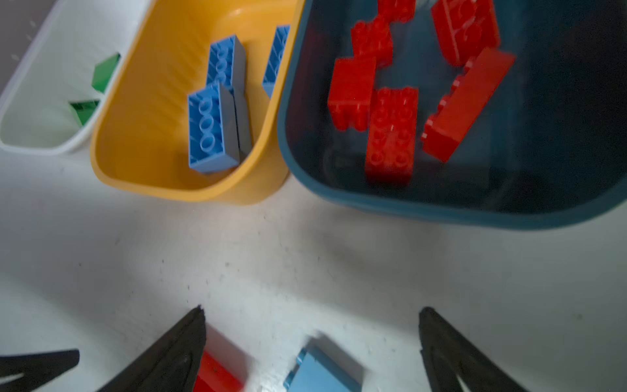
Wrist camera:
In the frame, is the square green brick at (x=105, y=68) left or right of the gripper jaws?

left

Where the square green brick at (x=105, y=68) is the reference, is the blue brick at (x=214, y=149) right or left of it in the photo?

right

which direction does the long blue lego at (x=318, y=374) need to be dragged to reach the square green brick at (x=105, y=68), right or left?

left

